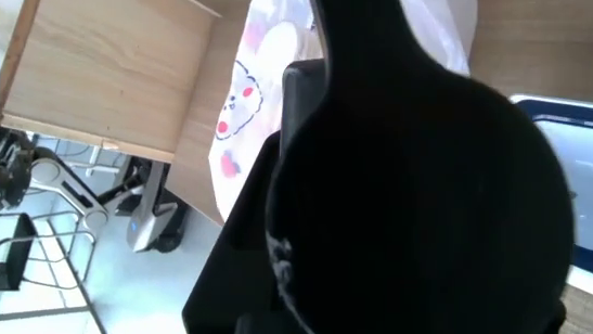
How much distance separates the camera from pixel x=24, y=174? 1.42 m
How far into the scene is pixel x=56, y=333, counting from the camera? 2.36 m
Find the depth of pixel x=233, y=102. 0.33 m
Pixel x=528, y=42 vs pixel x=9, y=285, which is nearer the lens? pixel x=528, y=42
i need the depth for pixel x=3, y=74 0.50 m
